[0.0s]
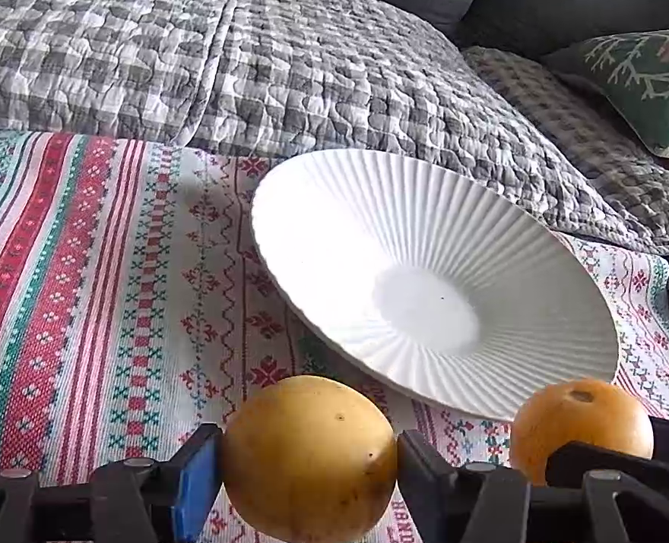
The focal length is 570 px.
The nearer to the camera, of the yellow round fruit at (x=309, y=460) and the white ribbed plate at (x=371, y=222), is the yellow round fruit.
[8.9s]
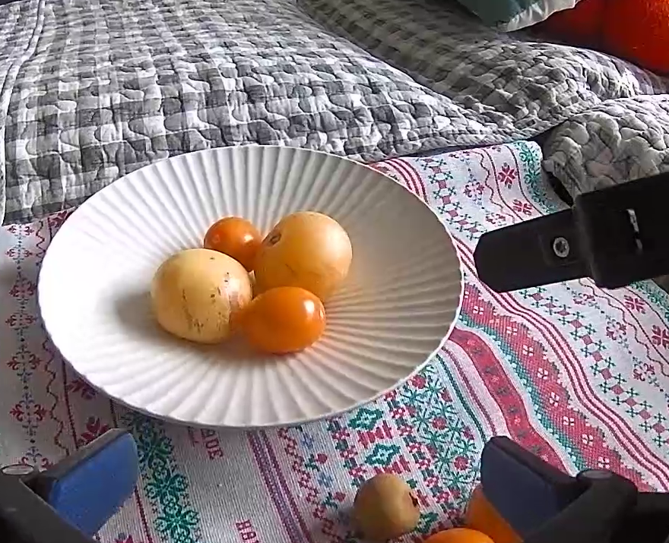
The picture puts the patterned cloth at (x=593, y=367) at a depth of 0.280m.
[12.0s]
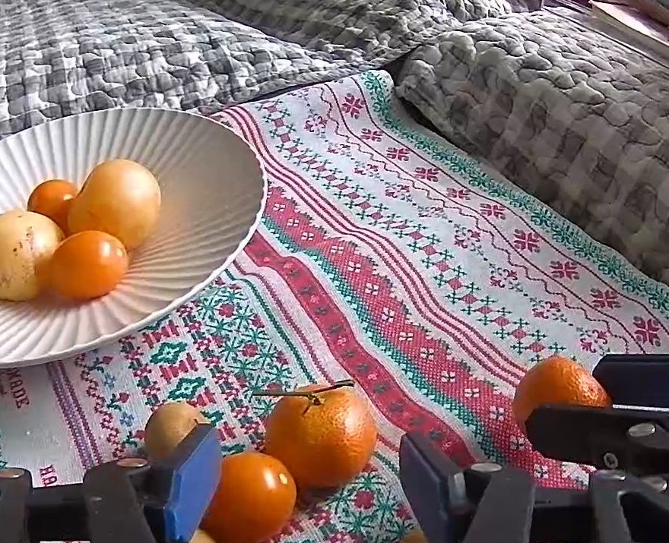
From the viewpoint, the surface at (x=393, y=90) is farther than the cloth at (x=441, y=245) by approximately 0.118m.
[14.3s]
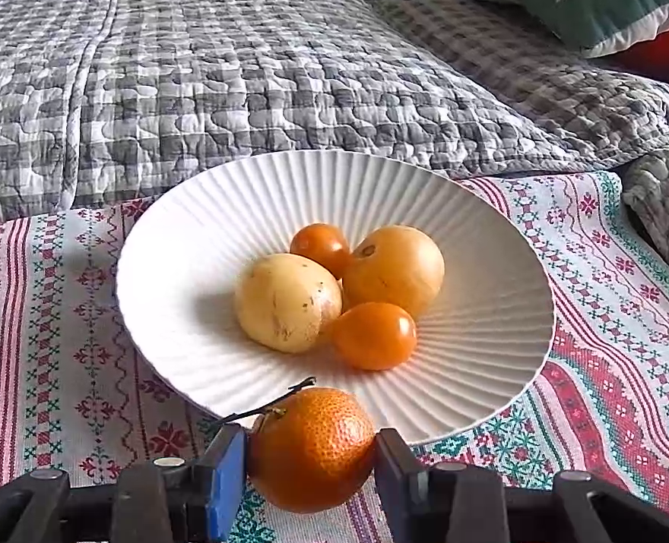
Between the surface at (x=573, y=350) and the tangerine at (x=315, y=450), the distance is 0.204m.
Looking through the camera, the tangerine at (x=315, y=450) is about 0.137m away.
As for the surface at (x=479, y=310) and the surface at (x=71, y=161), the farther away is the surface at (x=71, y=161).
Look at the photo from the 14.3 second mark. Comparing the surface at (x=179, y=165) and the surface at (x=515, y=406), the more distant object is the surface at (x=179, y=165).
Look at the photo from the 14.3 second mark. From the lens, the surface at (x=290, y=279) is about 0.248m away.
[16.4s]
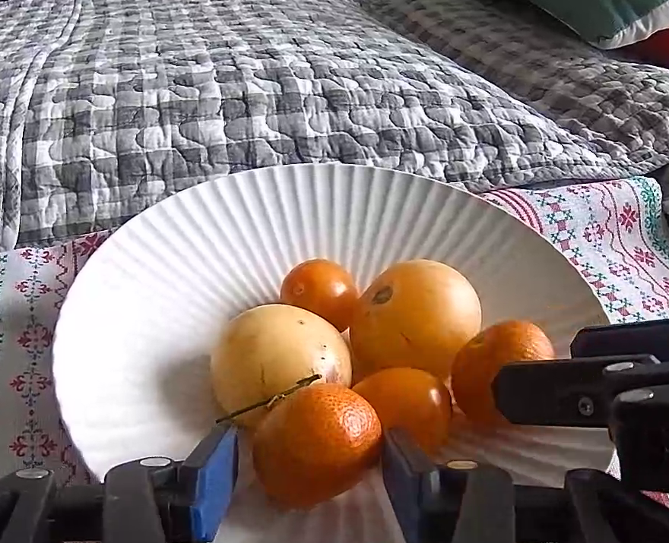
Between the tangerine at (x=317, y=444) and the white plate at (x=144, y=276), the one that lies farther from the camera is the white plate.
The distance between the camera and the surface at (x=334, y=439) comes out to 0.143m.
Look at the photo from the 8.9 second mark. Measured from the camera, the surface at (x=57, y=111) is 0.357m away.
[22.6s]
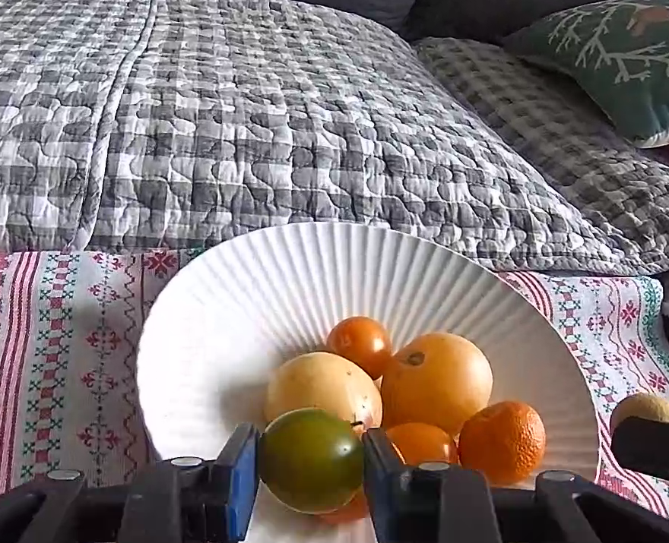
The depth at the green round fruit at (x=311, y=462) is 0.136m.
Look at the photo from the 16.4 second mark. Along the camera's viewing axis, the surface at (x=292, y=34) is 0.418m out.
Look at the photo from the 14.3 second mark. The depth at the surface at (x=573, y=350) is 0.289m.
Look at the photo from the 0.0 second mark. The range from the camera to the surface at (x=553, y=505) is 0.090m.
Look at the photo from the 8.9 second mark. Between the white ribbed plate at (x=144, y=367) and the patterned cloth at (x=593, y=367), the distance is 0.227m.
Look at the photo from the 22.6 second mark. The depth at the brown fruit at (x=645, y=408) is 0.173m.
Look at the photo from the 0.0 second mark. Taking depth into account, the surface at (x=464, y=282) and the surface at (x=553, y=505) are 0.252m apart.
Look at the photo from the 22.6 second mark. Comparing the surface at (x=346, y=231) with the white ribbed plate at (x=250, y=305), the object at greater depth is the surface at (x=346, y=231).
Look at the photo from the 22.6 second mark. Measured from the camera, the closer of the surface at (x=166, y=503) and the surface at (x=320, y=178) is the surface at (x=166, y=503).
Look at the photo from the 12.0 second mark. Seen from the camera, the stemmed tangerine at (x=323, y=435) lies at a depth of 0.178m.
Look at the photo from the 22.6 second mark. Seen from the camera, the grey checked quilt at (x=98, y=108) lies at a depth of 0.321m.
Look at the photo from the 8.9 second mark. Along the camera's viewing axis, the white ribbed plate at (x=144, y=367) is 0.233m out.
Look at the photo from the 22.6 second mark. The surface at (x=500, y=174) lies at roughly 0.402m from the camera.
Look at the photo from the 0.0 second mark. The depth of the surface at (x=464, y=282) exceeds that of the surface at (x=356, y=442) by 0.206m.
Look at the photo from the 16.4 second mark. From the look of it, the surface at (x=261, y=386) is 0.176m from the camera.
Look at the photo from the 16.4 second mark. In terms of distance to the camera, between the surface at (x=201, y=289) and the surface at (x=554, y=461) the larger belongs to the surface at (x=201, y=289).
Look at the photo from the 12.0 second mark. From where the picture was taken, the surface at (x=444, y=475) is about 0.109m away.
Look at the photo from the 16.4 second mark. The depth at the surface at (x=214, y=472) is 0.113m.
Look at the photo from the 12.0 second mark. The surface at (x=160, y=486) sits 0.099m from the camera.
